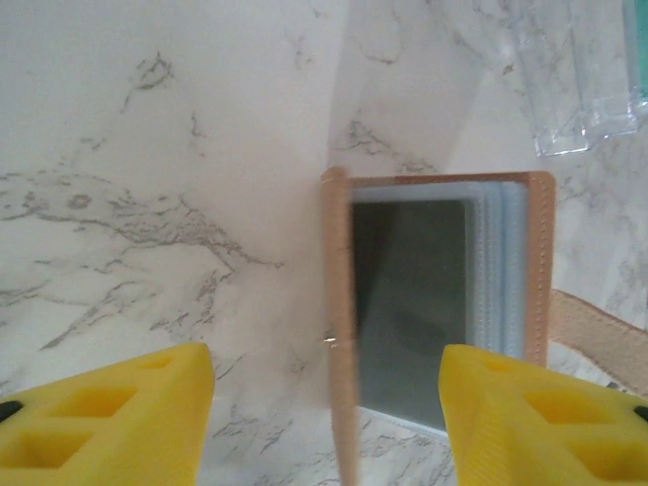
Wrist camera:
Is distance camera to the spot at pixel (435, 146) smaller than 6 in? No
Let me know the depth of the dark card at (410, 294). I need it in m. About 0.154 m
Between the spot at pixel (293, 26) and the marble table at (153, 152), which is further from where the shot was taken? The spot at pixel (293, 26)
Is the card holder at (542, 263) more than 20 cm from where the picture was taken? No
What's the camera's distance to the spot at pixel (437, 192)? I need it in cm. About 14.1 cm
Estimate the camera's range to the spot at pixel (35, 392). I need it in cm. About 6.8 cm
